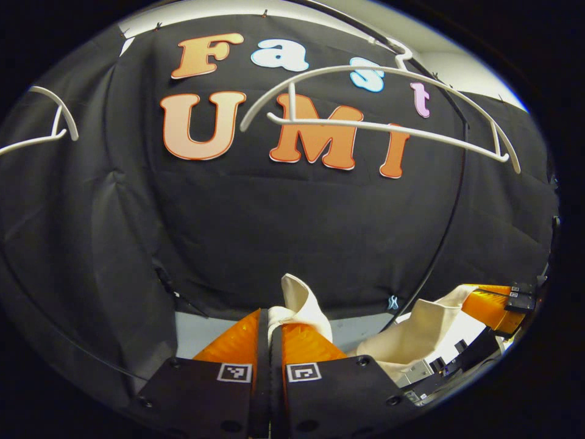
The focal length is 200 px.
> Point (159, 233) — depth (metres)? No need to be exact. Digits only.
0.72
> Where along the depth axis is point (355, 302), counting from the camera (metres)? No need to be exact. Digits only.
1.05
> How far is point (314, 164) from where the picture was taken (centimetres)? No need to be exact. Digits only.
69
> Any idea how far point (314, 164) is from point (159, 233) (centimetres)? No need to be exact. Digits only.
74
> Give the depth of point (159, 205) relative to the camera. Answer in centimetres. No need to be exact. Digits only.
67
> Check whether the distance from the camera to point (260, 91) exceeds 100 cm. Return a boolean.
false
